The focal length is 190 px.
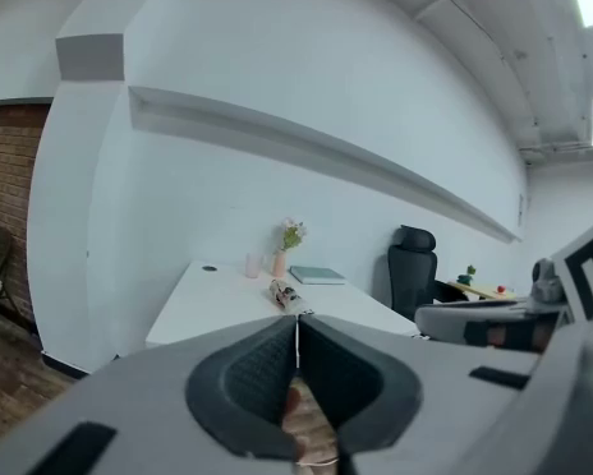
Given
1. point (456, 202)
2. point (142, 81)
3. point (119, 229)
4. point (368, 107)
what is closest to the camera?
point (142, 81)

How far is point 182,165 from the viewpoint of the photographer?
0.782 m

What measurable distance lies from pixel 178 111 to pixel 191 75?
7.96 inches

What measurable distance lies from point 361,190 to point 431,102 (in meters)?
0.943

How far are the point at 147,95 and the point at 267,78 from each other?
56.3cm

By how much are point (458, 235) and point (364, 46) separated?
71.83 inches

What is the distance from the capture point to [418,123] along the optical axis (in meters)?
1.033

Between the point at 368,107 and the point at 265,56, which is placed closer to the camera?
the point at 265,56

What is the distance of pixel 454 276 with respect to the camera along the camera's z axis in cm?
167.6

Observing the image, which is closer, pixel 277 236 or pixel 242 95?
pixel 242 95

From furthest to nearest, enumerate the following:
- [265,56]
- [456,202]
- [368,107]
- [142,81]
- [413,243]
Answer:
[456,202] → [413,243] → [368,107] → [265,56] → [142,81]

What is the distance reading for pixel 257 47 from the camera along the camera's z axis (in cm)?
64.4

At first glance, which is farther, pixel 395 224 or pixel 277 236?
pixel 395 224

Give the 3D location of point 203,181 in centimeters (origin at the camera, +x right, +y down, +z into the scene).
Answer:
(-43.9, -25.8, 83.0)

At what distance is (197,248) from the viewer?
0.872 meters

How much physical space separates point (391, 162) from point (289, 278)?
2.847 feet

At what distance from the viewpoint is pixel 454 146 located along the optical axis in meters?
1.213

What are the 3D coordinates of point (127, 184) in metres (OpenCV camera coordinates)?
(-0.801, -0.233, 0.708)

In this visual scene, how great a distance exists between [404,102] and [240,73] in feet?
3.321

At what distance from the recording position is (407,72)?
0.954 m

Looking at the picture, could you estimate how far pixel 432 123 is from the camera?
1086 mm

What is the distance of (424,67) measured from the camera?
101.3 centimetres

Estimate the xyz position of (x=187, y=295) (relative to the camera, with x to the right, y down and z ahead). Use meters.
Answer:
(-0.331, 0.184, 0.537)
